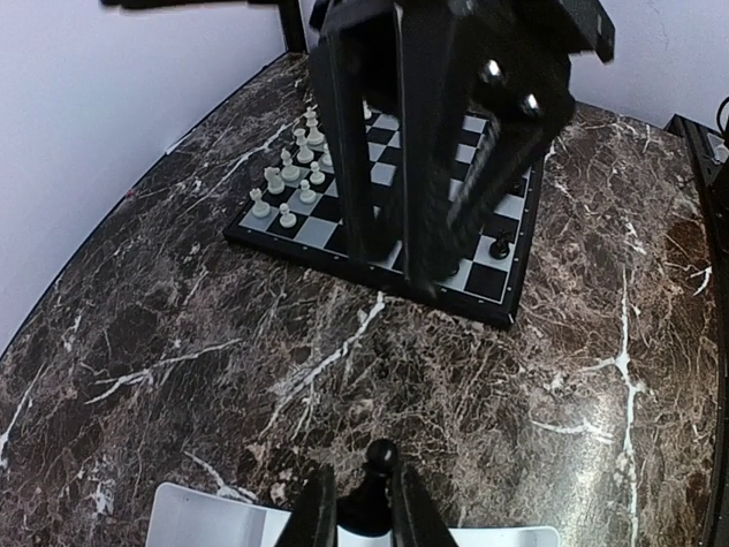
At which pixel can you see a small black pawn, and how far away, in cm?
(377, 478), 8.2 cm

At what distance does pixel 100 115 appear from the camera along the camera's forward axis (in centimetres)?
40.5

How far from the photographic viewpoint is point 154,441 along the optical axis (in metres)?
0.272

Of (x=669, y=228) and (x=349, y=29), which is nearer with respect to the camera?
(x=349, y=29)

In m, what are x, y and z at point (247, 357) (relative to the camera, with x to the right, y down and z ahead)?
(-0.097, 0.069, 0.313)

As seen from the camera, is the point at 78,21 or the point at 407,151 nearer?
the point at 407,151

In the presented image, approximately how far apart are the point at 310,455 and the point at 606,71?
26.49 inches

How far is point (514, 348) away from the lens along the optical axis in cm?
29.7

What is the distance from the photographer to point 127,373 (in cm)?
30.8

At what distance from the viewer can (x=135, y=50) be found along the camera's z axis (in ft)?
1.352

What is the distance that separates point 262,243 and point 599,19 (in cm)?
32.6

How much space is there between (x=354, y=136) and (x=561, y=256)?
0.960ft

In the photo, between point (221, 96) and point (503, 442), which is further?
point (221, 96)

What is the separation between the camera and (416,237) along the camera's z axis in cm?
10.3

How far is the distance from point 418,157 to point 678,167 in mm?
536

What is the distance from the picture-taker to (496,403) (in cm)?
27.4

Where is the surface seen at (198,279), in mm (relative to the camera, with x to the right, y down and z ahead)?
(-162, 6, 363)

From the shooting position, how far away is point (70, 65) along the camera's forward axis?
336mm
